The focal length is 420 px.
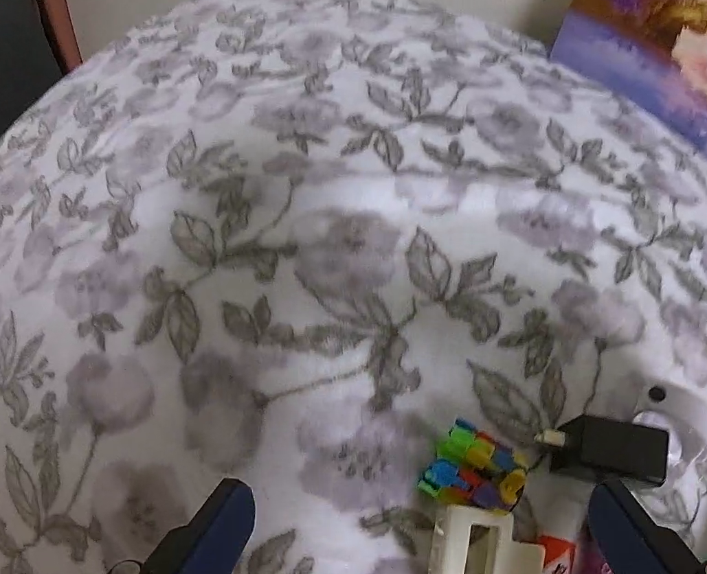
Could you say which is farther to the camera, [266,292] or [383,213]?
[383,213]

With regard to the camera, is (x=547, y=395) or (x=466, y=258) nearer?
(x=547, y=395)

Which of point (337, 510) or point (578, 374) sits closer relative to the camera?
point (337, 510)

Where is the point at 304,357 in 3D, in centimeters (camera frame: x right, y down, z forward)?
(-2.6, 3.6, 21.9)

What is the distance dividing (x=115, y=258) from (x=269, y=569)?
8.45 inches

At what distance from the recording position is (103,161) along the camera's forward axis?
30.8cm

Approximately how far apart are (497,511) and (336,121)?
0.29m

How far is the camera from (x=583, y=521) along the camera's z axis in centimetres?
17.1

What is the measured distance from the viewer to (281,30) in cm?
40.1

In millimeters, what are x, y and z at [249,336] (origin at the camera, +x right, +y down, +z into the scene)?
(-57, 26, 225)

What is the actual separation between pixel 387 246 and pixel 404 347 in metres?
0.07

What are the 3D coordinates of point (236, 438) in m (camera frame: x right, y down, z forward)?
(-0.061, 0.074, 0.199)

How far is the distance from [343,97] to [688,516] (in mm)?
395

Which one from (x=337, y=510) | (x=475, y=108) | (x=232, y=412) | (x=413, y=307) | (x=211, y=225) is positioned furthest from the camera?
(x=475, y=108)

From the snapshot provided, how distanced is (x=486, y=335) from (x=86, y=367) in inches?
9.39

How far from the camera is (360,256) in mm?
249

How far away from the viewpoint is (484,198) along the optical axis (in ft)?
0.85

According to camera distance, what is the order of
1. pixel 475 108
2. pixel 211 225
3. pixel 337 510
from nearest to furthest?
pixel 337 510 → pixel 211 225 → pixel 475 108

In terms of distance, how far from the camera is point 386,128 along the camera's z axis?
1.011 feet

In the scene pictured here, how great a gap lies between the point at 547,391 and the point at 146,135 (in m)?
0.36

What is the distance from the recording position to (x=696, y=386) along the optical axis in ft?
0.67

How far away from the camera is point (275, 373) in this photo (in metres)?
0.21

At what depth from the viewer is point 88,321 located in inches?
9.19
